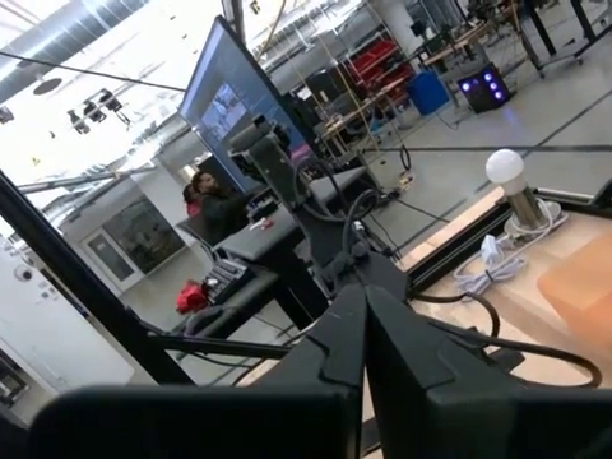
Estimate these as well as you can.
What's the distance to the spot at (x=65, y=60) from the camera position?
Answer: 3393 millimeters
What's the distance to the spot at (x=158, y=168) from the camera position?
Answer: 4638 millimeters
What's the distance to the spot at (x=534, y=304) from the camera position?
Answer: 552 millimeters
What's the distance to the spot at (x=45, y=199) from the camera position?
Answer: 4366 millimeters
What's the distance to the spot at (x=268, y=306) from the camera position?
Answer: 1283 millimeters
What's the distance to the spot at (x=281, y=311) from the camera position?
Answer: 1293 millimeters
